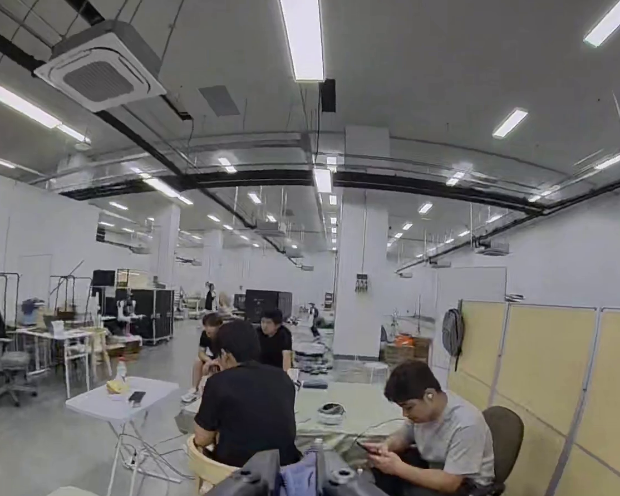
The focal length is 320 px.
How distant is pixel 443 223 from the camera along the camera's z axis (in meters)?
8.071

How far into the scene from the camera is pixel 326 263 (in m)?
7.649

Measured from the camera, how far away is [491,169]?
7020 millimetres

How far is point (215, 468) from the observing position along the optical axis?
88.5 cm

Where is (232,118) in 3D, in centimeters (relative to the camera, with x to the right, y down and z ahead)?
(-171.4, -300.4, 681.4)

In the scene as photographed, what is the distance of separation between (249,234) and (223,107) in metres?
3.184

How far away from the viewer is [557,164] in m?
6.421

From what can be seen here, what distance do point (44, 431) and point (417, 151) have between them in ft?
27.349

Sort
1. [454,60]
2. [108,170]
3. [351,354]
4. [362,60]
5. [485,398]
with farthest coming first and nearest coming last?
[108,170], [351,354], [362,60], [454,60], [485,398]

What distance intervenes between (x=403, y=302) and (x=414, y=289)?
1.413 ft

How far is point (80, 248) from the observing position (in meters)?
5.368

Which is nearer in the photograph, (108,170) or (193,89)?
(193,89)

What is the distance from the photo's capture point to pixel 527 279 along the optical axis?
7326 mm

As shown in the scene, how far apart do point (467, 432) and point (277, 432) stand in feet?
2.518

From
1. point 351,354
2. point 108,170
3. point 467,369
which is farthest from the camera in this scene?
point 108,170

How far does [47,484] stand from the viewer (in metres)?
1.157

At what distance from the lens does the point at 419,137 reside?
282.15 inches

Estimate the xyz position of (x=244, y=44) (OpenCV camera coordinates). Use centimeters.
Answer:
(-101.8, -336.8, 450.3)

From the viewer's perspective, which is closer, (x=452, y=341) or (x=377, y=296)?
(x=452, y=341)

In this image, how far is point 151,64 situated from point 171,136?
532.8 cm

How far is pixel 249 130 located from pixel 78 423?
268.24 inches

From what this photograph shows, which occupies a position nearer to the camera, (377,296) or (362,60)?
(362,60)

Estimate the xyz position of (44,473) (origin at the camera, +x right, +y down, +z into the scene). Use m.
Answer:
(-1.879, 1.416, 1.254)
